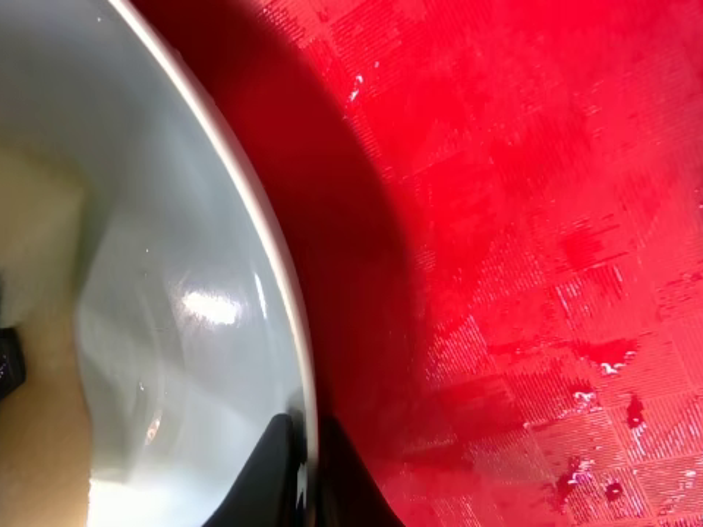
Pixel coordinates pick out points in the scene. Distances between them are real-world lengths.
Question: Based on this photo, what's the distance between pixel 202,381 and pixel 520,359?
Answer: Looks like 2.5 inches.

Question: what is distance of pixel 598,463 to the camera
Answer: I'd say 3.4 inches.

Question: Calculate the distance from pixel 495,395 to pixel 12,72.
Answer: 4.2 inches

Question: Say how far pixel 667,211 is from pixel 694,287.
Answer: The distance is about 0.5 inches.

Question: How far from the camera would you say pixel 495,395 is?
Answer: Maybe 3.4 inches.

